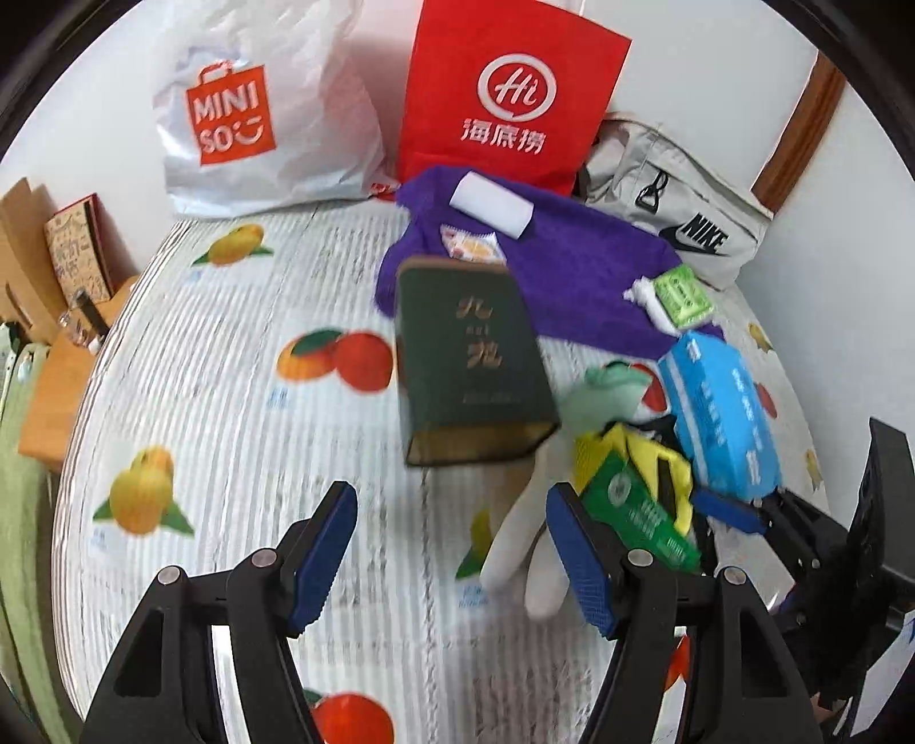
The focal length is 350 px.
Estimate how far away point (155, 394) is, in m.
0.191
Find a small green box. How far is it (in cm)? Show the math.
Position in the image: (472, 375)
Edges: (397, 363), (539, 353)
Span in pixels = √((539 - 397)² + (363 - 353)²) = 142 px
Physical span ≈ 7.8 cm
Depth = focal length · physical span / span in pixels = 350 · 7.8 / 142 = 19.2 cm
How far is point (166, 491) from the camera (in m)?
0.163
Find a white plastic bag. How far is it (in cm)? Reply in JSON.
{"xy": [246, 148], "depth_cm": 21.2}
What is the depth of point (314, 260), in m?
0.280
